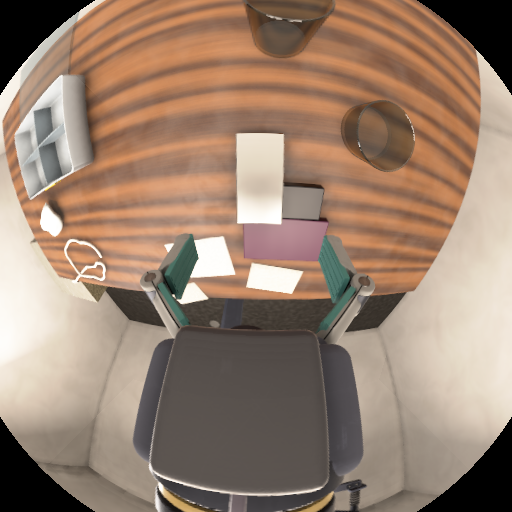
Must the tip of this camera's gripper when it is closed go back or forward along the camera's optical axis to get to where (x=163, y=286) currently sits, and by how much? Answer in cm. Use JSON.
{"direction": "back", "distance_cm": 4.7}

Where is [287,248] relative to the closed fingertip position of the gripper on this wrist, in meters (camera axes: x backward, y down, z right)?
(-0.155, -0.005, 0.049)

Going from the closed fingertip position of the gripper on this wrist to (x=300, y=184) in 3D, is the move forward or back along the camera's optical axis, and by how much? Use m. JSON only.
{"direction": "forward", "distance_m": 0.092}

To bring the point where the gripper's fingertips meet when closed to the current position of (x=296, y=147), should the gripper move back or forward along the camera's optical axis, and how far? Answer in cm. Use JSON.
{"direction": "forward", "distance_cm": 6.8}

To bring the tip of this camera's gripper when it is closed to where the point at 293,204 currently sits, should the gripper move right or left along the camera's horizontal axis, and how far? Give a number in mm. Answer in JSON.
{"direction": "right", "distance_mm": 50}

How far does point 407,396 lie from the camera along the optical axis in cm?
106.8

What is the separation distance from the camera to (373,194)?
9.21 inches

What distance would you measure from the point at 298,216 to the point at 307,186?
0.151ft

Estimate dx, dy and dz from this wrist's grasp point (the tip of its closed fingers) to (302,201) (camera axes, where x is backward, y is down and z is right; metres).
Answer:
(-0.099, -0.067, 0.062)

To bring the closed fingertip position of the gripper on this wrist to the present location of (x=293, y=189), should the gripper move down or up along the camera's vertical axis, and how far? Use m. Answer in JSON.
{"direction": "up", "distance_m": 0.080}

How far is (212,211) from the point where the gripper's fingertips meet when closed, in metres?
0.162

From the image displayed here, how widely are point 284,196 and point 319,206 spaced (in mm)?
52

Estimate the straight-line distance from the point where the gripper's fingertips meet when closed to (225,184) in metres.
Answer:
0.148

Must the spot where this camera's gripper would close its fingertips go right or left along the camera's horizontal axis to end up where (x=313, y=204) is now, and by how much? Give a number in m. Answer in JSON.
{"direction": "right", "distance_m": 0.078}

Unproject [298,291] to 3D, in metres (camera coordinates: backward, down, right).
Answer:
(-0.383, 0.077, 0.092)

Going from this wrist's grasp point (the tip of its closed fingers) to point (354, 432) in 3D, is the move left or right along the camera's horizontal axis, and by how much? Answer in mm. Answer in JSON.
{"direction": "right", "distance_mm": 26}

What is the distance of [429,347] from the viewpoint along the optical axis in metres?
1.025

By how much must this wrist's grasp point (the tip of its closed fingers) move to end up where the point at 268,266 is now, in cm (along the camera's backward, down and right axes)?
(-19.9, 2.7, 2.2)

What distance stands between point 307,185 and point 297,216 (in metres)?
0.047

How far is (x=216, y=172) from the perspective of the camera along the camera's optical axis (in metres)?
0.230
